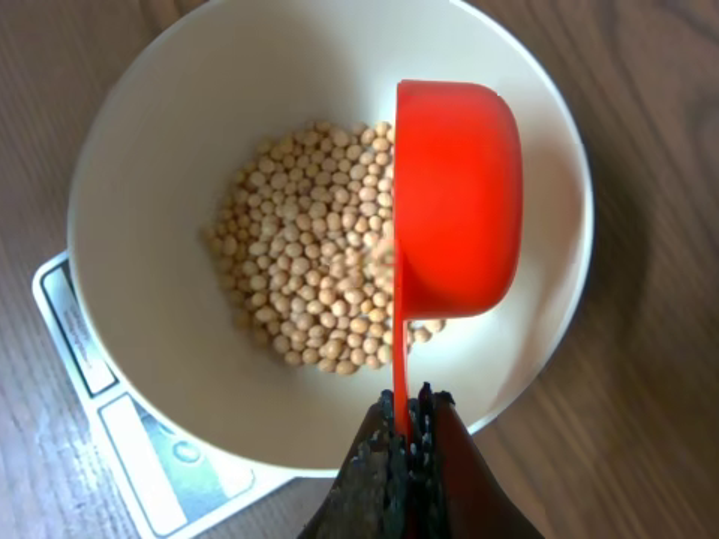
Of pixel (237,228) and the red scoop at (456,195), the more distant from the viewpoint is pixel (237,228).
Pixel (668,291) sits 24 cm from the camera.
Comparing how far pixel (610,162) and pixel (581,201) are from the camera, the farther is pixel (610,162).
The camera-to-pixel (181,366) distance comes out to 17 cm.
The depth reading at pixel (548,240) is 16 cm.
